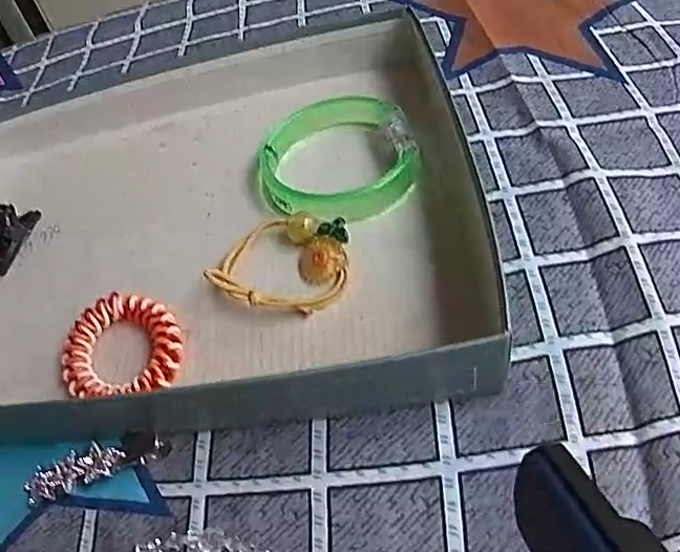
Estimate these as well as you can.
Input: The surface at (313, 109) or the surface at (639, 260): which one is nearer the camera?
Output: The surface at (639, 260).
Input: What's the depth of the surface at (424, 419) in this frame?
Output: 21.5 cm.
Input: Give me the direct distance from the surface at (127, 342) to the surface at (639, 260).
Output: 20.8 cm.
